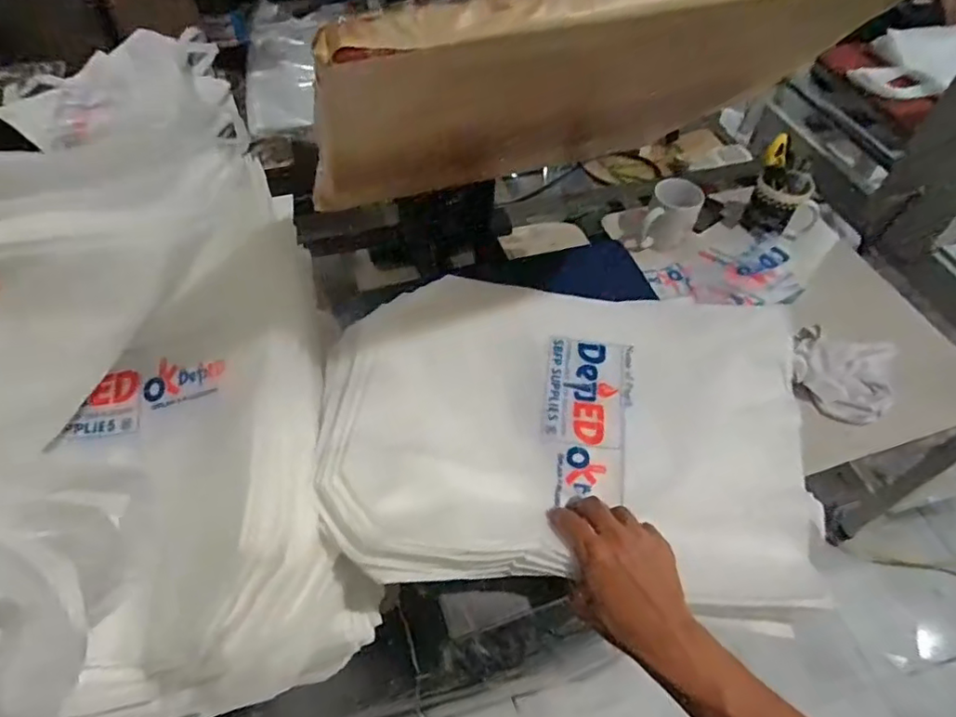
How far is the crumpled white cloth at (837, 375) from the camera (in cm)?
82.3
